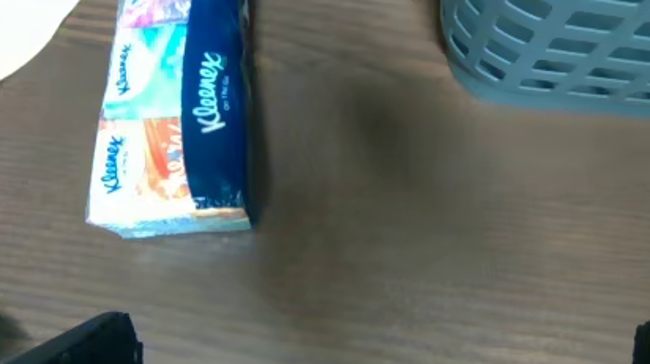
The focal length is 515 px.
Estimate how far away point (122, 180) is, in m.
0.253
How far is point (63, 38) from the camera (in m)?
0.335
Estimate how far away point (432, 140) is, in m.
0.339
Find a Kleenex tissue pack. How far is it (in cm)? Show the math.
Pixel: (177, 65)
Opposite edges: (111, 57), (248, 57)
Apparent size = 248 − 111 = 137 px
Real size ≈ 7.2 cm
Depth = focal length × real size ÷ apparent size = 515 × 7.2 ÷ 137 = 27.1 cm
